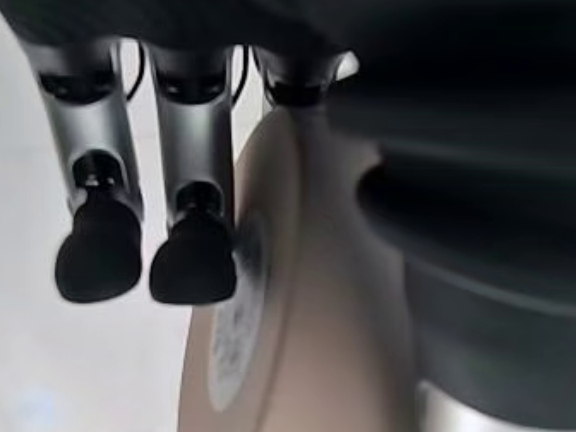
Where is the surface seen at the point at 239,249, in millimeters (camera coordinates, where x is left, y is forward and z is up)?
(11, 120, -8)

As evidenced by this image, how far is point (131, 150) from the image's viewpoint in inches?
4.89

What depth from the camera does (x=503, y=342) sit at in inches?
2.43

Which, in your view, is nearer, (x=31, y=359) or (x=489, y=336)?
(x=489, y=336)

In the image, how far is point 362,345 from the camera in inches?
3.46

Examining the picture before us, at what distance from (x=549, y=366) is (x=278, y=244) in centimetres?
5.1

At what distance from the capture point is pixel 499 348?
0.062 m

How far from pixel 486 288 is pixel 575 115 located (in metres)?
0.019

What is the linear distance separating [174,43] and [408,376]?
2.55 inches

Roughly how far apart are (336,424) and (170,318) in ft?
2.760

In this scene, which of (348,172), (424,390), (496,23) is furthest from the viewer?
(348,172)

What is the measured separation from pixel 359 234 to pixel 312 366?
2.4 centimetres

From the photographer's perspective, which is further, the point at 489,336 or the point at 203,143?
the point at 203,143

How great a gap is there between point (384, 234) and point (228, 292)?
0.048 m

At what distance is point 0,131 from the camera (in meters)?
0.849

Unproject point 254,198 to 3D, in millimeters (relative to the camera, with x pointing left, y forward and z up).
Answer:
(7, 117, 3)

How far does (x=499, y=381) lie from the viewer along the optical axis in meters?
0.065

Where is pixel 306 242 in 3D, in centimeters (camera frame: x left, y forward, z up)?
(-0.3, 9.2, -0.5)

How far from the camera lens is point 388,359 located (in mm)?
88

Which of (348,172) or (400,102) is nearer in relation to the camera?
(400,102)

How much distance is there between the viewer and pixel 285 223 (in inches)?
3.85

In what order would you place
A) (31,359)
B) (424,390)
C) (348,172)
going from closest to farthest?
(424,390) < (348,172) < (31,359)

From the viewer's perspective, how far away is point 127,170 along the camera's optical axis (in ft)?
0.401
